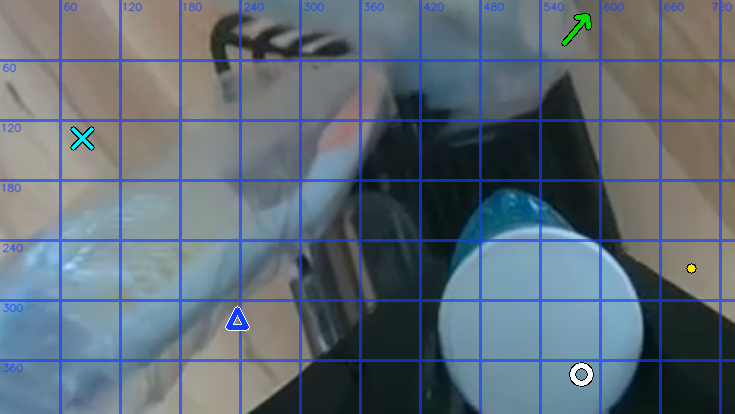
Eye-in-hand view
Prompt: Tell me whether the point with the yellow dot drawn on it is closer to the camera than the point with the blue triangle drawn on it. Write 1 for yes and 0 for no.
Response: 1

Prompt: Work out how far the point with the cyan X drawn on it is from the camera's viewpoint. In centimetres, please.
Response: In camera coordinates, the point with the cyan X drawn on it has a depth of 28.9 centimeters.

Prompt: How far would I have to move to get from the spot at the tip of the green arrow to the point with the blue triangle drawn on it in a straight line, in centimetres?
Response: A string stretched from the spot at the tip of the green arrow to the point with the blue triangle drawn on it would measure 16.7 centimeters.

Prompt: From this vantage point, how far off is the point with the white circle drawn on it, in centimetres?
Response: Relative to the camera, the point with the white circle drawn on it sits at a depth of 7.9 centimeters.

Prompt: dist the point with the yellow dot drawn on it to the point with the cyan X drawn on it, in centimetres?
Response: From the point with the yellow dot drawn on it to the point with the cyan X drawn on it it is 22.8 centimeters.

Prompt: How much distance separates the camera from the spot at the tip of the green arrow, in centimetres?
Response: In this image, the depth of the spot at the tip of the green arrow is roughly 23.9 centimeters.

